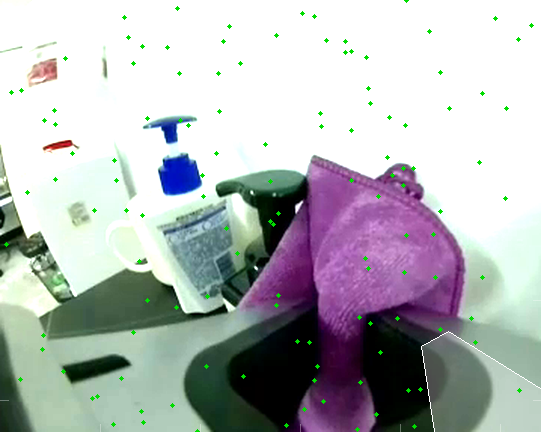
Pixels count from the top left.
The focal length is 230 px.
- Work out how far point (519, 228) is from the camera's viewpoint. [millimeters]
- ~63 millimetres.
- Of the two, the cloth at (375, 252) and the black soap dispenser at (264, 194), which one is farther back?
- The black soap dispenser.
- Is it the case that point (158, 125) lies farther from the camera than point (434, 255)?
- Yes.
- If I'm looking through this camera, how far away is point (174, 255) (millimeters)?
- ~186 millimetres.
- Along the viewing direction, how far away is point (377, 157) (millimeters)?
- ~104 millimetres.
